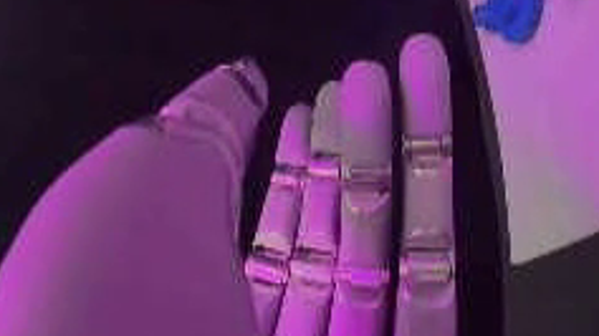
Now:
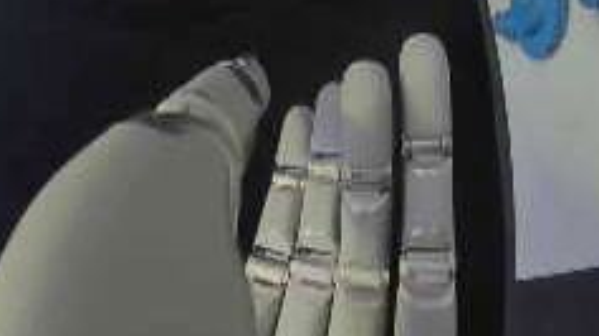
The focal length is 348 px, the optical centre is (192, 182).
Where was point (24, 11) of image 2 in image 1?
[20, 38]
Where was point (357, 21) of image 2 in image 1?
[345, 35]
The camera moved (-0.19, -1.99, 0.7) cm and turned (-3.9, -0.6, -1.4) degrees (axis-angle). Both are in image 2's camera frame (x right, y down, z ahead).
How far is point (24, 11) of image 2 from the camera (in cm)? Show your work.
Same point in image 1: (20, 38)
Lens distortion: too large to triangulate
Depth ~ 99.3 cm
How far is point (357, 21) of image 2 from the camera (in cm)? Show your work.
Same point in image 1: (345, 35)
Lens distortion: too large to triangulate
Depth ~ 60.7 cm
